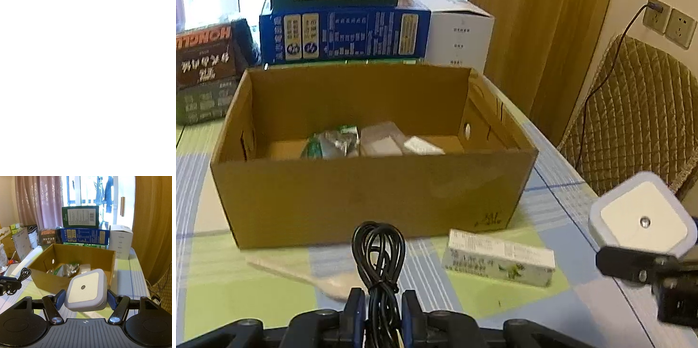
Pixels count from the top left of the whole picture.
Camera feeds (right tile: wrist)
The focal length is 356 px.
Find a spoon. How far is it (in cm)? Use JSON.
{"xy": [316, 279], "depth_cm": 37.2}
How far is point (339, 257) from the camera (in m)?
0.40
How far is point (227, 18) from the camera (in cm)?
47.9
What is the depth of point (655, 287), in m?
0.14
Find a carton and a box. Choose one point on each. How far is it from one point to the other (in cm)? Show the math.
Carton: pixel (499, 262), depth ≈ 36.9 cm
Box: pixel (372, 188), depth ≈ 34.8 cm
Difference in the image plane ≈ 15.8 cm
Depth difference = 36.9 - 34.8 = 2.1 cm
Straight-line distance = √(difference in the image plane² + depth difference²) = √(15.8² + 2.1²) = 15.9 cm
